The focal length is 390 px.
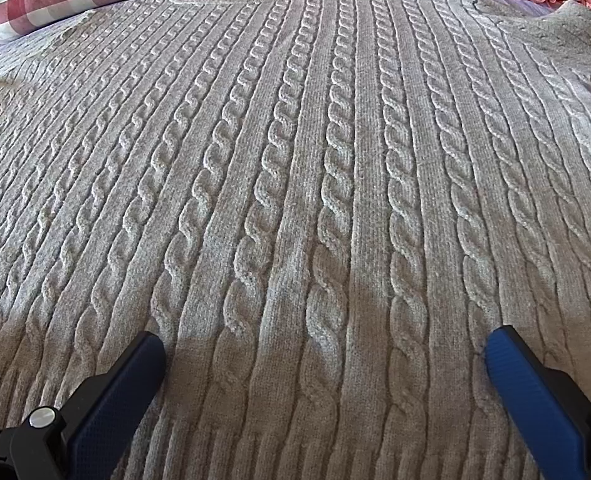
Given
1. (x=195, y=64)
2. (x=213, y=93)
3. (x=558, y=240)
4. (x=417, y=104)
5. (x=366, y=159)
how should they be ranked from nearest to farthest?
(x=558, y=240), (x=366, y=159), (x=417, y=104), (x=213, y=93), (x=195, y=64)

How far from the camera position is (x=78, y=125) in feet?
0.651

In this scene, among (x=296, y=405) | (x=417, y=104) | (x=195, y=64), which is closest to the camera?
(x=296, y=405)

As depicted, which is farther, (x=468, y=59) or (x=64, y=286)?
(x=468, y=59)

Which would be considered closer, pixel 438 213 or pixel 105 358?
pixel 105 358

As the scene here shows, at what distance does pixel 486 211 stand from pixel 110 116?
0.203 meters

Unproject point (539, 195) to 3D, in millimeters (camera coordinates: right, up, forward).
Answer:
(102, 18, 138)

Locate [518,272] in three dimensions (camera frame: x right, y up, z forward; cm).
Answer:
(7.7, -1.2, 11.7)

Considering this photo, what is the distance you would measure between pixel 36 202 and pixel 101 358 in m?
0.100

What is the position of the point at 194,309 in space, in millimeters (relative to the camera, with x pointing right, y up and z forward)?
(-33, -22, 121)

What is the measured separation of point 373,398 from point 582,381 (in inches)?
2.71

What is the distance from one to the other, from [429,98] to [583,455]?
18.1 cm

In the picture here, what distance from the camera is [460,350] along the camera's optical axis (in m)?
0.104

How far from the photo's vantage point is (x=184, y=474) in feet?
0.295

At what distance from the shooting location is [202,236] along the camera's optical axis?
139 mm

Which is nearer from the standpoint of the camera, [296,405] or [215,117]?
[296,405]

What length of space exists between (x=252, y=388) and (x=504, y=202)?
0.381 feet

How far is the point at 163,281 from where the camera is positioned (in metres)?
0.128

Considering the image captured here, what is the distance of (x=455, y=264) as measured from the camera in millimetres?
122

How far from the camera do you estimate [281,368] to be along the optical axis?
10.7 cm

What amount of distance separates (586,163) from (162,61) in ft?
0.884

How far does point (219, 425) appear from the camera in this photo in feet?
0.323

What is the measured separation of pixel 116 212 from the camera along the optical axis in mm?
150
